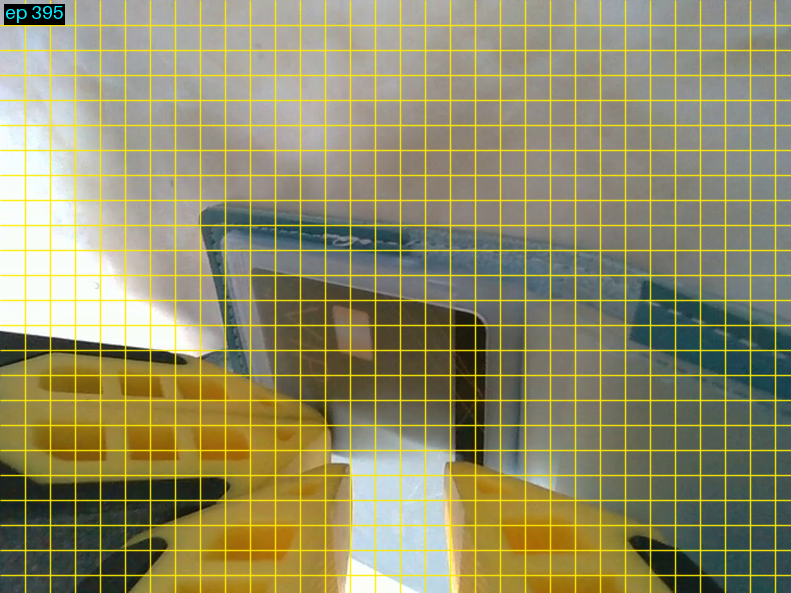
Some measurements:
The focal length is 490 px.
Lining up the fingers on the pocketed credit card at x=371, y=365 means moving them 0.2 inches left and 0.7 inches up.
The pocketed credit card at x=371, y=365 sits 3.9 inches from the camera.
